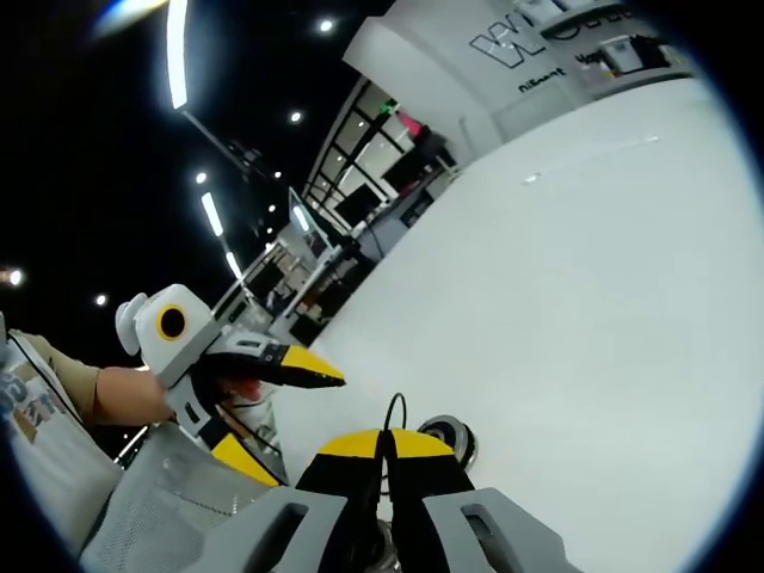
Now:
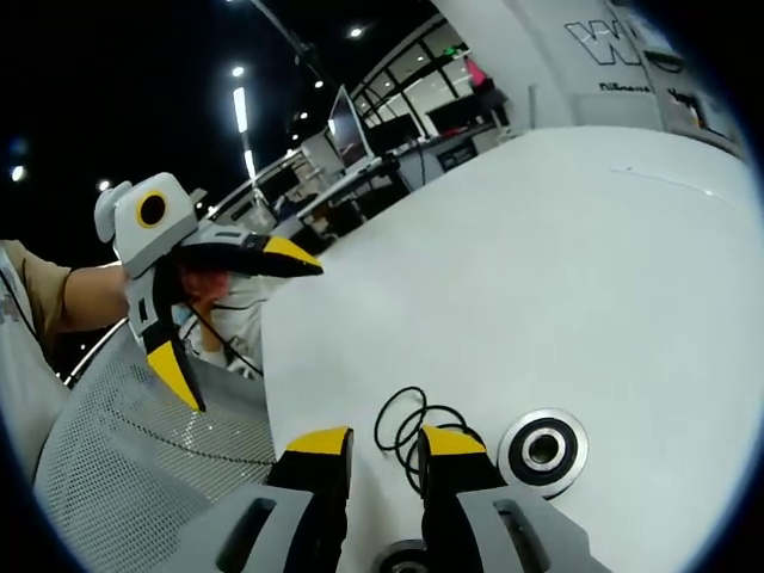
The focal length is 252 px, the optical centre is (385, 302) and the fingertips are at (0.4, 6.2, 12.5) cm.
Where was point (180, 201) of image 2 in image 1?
[198, 311]
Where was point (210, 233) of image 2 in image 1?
[232, 340]
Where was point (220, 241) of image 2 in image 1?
[241, 352]
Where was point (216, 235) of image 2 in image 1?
[237, 344]
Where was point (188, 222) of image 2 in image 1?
[209, 330]
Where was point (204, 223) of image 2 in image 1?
[226, 329]
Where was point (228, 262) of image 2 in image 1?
[252, 372]
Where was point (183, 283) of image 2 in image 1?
[220, 385]
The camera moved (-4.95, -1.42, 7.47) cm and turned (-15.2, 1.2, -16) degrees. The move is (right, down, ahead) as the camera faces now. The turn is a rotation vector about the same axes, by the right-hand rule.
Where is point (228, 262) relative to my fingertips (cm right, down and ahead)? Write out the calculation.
Same point in image 1: (252, 372)
Lens distortion: too large to triangulate
Estimated depth: about 16.6 cm
Right of the camera: about -12.1 cm
Down from the camera: about -3.2 cm
Offset = (right, down, depth) - fingertips = (-12.1, -3.2, 16.6) - (0.4, 6.2, 12.5) = (-12.5, -9.4, 4.1) cm
Would the fingertips close on that exact spot? no
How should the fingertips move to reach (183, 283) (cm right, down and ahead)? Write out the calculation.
Same point in image 1: (220, 385)
Lens distortion: too large to triangulate
Estimated depth: about 17.3 cm
Right of the camera: about -18.1 cm
Down from the camera: about -1.8 cm
Offset = (right, down, depth) - fingertips = (-18.1, -1.8, 17.3) - (0.4, 6.2, 12.5) = (-18.5, -8.0, 4.8) cm
Would the fingertips close on that exact spot? no
